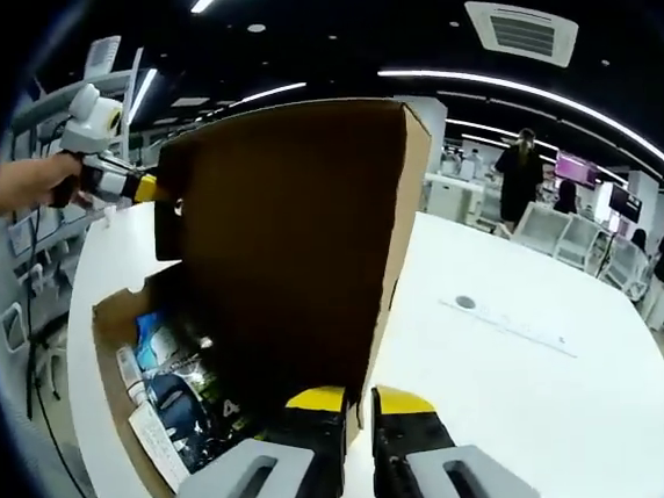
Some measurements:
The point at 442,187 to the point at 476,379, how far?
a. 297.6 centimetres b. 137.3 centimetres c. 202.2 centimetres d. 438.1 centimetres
a. 297.6 centimetres
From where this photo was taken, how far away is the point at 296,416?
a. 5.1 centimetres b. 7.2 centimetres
b. 7.2 centimetres
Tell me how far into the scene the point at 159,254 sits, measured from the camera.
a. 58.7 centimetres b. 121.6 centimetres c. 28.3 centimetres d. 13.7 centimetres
c. 28.3 centimetres
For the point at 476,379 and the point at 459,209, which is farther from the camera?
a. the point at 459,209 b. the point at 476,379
a. the point at 459,209
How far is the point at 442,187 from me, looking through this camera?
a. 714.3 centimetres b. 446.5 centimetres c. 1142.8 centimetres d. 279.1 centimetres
d. 279.1 centimetres
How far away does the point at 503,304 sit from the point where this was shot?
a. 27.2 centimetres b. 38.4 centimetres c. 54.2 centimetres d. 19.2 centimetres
b. 38.4 centimetres
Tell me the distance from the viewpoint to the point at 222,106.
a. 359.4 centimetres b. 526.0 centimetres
b. 526.0 centimetres
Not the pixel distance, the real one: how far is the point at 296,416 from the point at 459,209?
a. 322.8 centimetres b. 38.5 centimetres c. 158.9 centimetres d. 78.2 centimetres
a. 322.8 centimetres
